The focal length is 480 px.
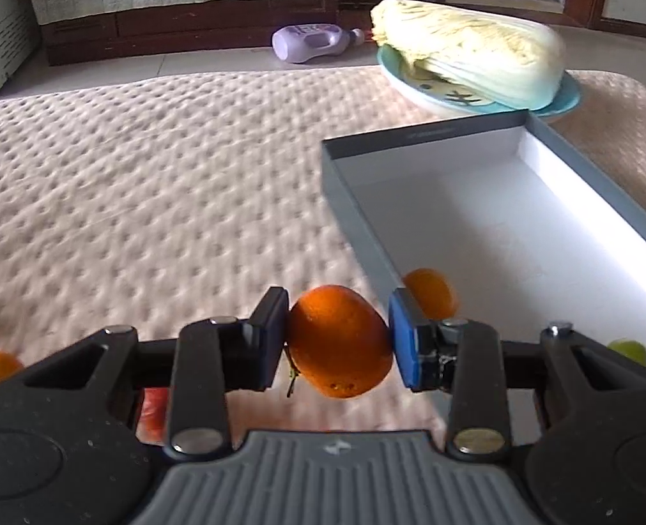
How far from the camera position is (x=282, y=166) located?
34.8cm

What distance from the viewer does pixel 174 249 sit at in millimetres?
288

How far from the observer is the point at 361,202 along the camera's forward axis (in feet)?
1.025

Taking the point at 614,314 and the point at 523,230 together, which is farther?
the point at 523,230

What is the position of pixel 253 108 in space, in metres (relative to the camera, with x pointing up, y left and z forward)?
(0.135, 0.062, 0.404)

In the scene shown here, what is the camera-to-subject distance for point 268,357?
112mm

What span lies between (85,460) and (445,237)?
26.5 centimetres

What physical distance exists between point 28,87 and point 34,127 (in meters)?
1.408

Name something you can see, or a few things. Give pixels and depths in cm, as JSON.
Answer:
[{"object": "box", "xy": [469, 136], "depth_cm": 33.0}]

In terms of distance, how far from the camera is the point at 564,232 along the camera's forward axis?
0.299m

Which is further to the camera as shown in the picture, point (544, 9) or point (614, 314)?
point (544, 9)

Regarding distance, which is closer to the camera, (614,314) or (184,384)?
(184,384)

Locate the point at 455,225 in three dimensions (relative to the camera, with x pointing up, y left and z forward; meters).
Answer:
(0.023, -0.086, 0.301)

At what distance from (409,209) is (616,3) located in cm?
268.4

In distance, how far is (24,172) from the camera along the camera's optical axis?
0.337 m

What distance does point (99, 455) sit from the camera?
0.059 metres

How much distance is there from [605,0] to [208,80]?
101.50 inches

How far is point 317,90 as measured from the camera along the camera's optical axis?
0.425 meters
